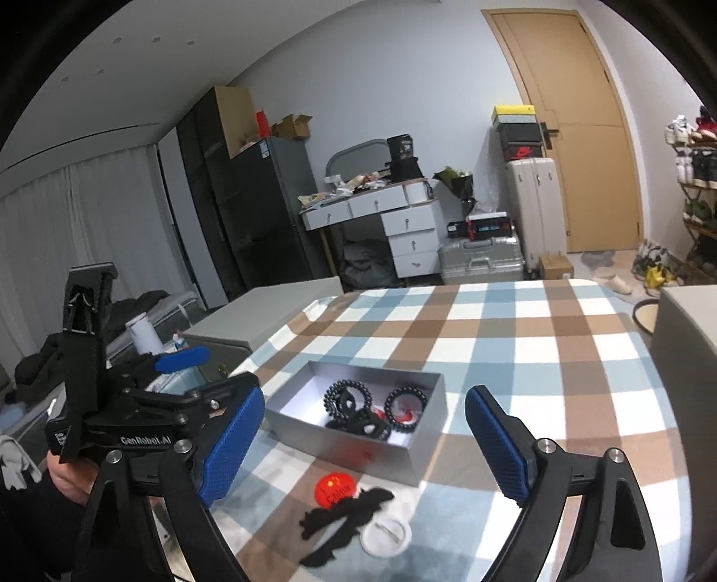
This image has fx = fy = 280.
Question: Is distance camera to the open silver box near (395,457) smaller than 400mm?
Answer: yes

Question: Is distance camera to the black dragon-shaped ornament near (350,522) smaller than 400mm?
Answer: yes

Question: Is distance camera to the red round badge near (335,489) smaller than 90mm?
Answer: no

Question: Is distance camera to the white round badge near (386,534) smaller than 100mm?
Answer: no

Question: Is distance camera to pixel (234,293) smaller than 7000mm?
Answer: yes

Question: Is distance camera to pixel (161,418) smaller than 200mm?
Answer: yes

